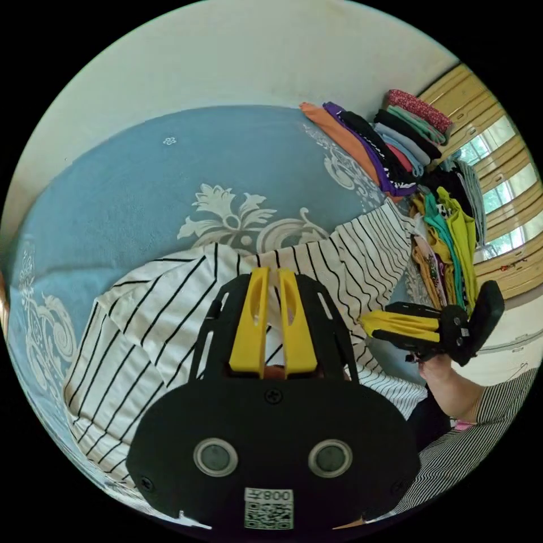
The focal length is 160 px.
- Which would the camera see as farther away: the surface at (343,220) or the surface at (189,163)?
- the surface at (343,220)
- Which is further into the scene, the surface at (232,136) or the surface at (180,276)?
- the surface at (232,136)
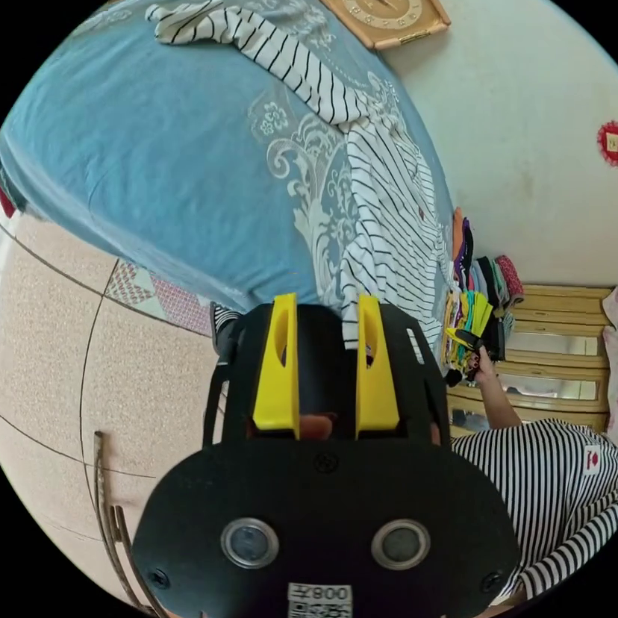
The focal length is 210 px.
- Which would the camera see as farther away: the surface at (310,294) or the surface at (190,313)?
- the surface at (190,313)
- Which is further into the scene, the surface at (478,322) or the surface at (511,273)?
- the surface at (511,273)
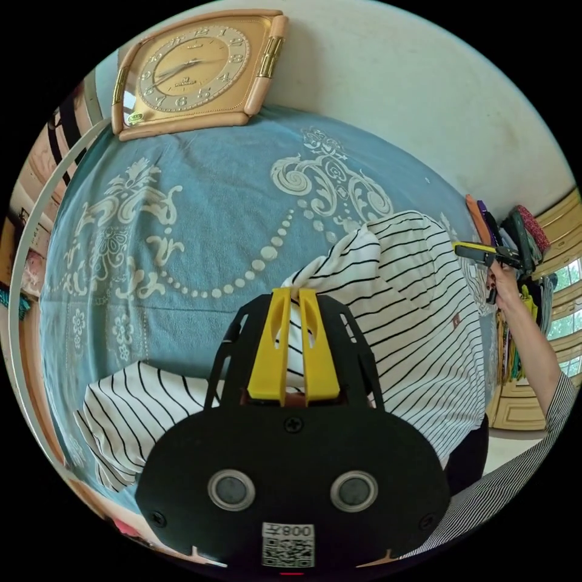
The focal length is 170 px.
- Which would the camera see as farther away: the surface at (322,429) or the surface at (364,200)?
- the surface at (364,200)
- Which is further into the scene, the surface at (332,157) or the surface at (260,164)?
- the surface at (332,157)
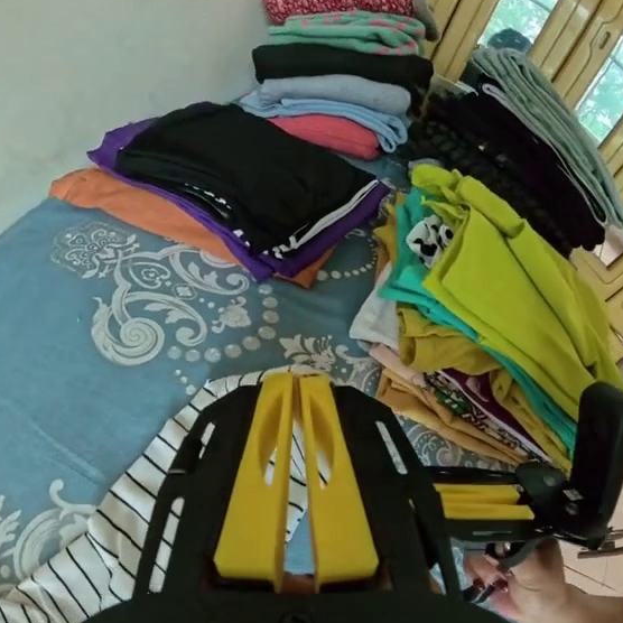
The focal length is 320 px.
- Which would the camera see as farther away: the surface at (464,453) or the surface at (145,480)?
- the surface at (464,453)
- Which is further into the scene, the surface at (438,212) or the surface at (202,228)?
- the surface at (202,228)
